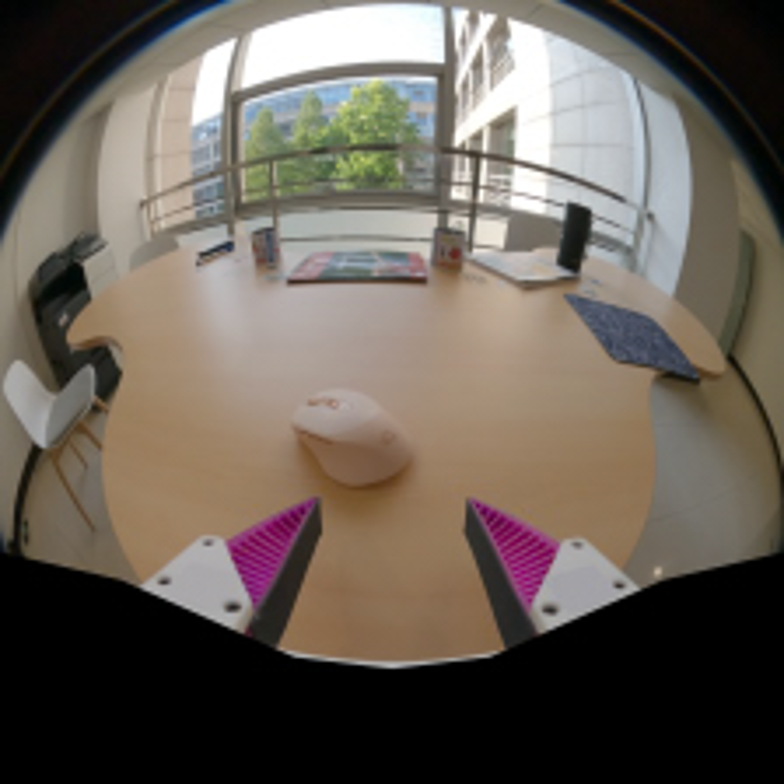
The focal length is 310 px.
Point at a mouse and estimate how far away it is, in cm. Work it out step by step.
Pixel: (355, 442)
Edge pixels: (321, 463), (382, 410)
Size in pixels = √((382 - 321)² + (463 - 410)²) = 81 px
True size ≈ 6.4 cm
Depth = focal length · true size / size in pixels = 310 · 6.4 / 81 = 24.5 cm
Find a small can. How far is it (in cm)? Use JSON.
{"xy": [446, 243], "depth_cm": 57.9}
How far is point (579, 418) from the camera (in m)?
0.29
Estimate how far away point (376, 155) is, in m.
1.48
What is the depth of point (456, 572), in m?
0.18
